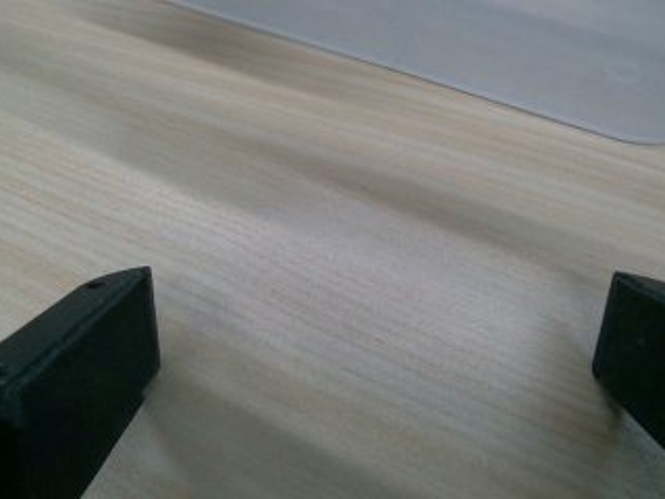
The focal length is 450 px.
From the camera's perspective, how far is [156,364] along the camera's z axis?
0.315ft

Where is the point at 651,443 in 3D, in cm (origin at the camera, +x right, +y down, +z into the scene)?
(6.5, 4.0, 9.2)

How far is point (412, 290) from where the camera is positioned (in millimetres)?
107

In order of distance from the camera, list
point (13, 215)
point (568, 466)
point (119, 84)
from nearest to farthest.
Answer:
1. point (568, 466)
2. point (13, 215)
3. point (119, 84)

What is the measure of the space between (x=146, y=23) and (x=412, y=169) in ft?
0.335

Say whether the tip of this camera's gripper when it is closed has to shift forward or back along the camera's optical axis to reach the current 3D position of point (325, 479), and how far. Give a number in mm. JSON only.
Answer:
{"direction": "back", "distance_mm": 23}

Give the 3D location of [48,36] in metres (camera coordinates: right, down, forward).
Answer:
(-0.092, -0.070, 0.145)

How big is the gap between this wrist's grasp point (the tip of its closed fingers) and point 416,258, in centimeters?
1.3

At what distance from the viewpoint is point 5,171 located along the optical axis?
0.122 meters

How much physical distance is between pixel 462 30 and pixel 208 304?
0.118 metres

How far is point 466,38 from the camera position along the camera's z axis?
14.5 cm

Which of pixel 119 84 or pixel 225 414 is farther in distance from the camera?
pixel 119 84

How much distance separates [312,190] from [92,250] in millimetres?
57

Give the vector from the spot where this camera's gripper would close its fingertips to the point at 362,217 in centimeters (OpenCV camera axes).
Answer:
(0.0, -1.5, 0.3)

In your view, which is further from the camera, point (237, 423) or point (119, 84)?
point (119, 84)

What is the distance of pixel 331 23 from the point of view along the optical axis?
0.485 ft

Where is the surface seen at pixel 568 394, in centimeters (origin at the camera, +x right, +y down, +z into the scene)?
(5.0, 3.1, 9.6)

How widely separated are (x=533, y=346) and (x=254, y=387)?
0.204 ft

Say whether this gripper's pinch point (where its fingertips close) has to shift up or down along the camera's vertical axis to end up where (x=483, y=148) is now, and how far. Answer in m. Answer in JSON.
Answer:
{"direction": "up", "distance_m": 0.034}

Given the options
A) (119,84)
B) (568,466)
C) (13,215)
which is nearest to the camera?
(568,466)

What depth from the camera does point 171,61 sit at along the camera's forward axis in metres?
0.140

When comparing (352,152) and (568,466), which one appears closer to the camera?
(568,466)

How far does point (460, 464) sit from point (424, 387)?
0.053ft

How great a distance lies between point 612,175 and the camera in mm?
121

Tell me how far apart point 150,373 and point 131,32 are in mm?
115

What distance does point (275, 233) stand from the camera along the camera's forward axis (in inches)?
4.46

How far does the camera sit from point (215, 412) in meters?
0.095
